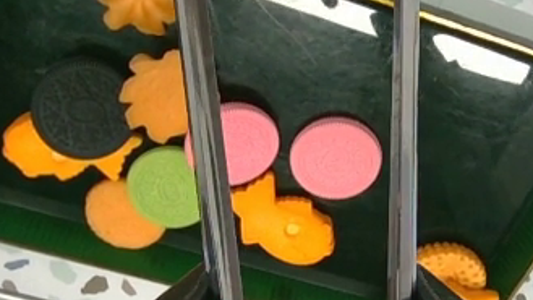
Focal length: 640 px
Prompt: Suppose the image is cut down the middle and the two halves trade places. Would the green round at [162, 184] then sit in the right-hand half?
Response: Yes

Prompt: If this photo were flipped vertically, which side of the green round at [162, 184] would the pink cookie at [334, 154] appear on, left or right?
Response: Right

